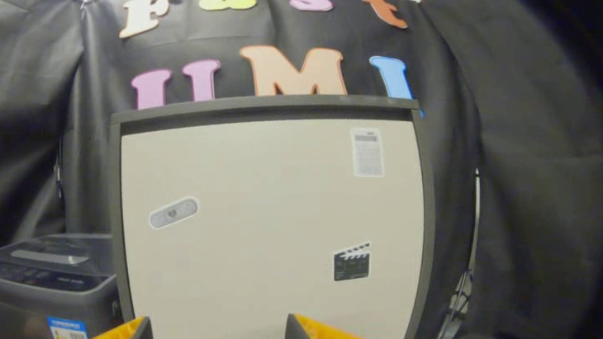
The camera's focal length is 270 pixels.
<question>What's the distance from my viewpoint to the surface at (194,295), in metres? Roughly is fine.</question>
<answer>0.23</answer>
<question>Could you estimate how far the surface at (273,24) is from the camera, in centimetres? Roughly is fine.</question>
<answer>88</answer>
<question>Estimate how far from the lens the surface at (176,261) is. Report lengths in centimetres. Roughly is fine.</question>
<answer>23</answer>
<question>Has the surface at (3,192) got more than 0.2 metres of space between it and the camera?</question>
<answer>Yes.</answer>
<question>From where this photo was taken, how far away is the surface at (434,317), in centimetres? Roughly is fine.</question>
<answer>77</answer>
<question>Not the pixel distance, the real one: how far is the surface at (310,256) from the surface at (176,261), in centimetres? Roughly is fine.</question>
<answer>14</answer>
